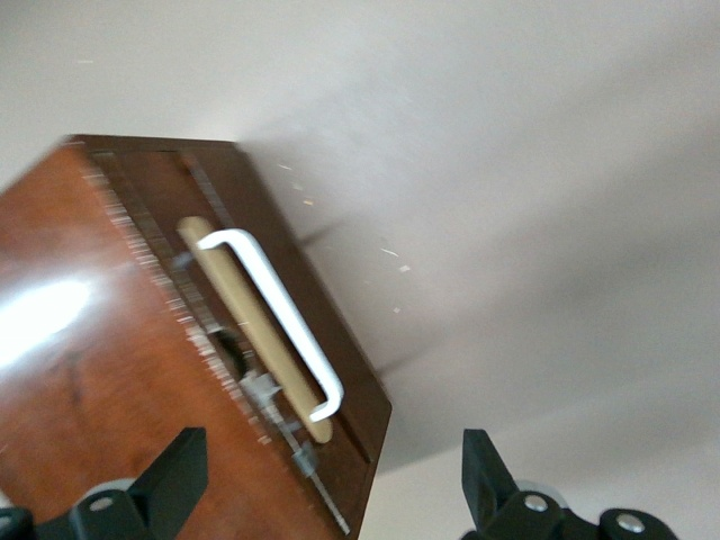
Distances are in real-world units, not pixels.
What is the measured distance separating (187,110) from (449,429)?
45.5 cm

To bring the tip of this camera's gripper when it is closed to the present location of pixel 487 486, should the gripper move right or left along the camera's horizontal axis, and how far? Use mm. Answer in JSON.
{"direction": "right", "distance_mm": 44}

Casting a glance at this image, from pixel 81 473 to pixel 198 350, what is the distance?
165 mm

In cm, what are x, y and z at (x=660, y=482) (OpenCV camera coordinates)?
(31.9, 22.2, 46.3)

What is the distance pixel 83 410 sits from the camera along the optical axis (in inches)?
12.64

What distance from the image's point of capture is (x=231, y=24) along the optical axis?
0.43 m

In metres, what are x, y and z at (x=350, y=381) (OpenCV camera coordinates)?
(-0.013, 0.106, 0.431)

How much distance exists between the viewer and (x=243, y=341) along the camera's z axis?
316mm

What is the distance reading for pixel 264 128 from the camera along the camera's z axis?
0.45m

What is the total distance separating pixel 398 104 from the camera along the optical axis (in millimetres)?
418

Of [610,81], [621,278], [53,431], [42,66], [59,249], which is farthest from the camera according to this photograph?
[42,66]

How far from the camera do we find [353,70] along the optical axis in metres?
0.42

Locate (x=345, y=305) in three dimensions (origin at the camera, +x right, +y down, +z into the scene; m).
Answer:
(-0.019, 0.034, 0.485)

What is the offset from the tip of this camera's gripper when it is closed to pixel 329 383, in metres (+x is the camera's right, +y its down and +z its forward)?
(-0.016, 0.019, 0.165)

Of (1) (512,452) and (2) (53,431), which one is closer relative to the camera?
(2) (53,431)

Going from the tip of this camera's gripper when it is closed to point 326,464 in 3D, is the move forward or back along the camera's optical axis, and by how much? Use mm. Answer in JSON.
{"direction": "forward", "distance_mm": 164}

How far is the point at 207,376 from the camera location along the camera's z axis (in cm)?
28.9

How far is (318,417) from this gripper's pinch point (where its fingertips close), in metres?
0.18

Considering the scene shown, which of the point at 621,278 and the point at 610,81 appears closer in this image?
the point at 610,81

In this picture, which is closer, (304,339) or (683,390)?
(304,339)

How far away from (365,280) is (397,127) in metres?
0.16

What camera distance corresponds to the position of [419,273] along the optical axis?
1.505 ft

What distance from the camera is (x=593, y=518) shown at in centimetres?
48.9

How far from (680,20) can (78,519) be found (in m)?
0.49

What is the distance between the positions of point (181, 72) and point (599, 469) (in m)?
0.62

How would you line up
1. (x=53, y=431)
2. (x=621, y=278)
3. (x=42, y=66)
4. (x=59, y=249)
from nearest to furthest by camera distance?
(x=59, y=249)
(x=53, y=431)
(x=621, y=278)
(x=42, y=66)

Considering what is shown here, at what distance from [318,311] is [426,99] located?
0.23 meters
